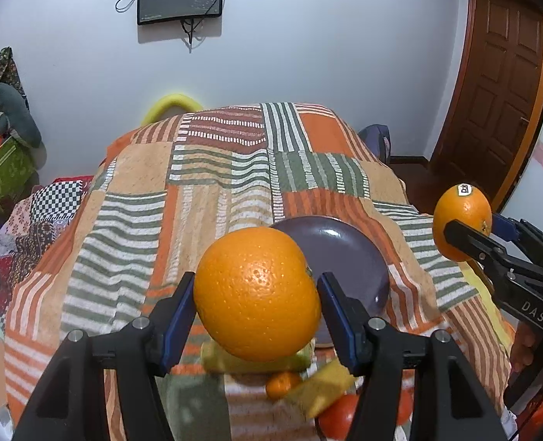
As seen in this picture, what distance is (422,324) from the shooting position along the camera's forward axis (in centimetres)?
25.7

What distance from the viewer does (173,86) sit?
0.998 metres

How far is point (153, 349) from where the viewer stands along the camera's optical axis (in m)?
0.064

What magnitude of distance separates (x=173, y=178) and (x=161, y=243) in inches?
5.18

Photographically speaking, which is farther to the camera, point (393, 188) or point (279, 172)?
point (393, 188)

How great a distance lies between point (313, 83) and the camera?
120.5 centimetres

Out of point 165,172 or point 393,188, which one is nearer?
point 165,172

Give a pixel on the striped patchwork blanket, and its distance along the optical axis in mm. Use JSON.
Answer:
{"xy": [135, 213], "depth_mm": 355}

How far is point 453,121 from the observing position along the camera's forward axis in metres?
1.478

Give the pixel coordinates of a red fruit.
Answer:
(337, 415)

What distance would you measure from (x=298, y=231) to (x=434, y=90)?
201.7cm

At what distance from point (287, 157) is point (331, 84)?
1.058m

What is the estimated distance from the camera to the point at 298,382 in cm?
18.8

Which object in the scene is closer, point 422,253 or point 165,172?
point 422,253

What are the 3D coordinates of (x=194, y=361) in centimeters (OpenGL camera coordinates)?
(-8.2, -15.4, -21.8)

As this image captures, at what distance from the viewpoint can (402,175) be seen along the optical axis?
1759 millimetres

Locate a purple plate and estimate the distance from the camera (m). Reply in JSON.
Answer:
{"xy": [345, 252], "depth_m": 0.331}

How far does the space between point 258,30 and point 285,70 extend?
27.5 centimetres

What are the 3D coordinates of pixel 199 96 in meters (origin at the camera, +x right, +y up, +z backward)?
(-0.371, 0.649, -1.086)

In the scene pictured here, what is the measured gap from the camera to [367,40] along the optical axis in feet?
3.463

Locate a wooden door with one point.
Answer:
(500, 93)
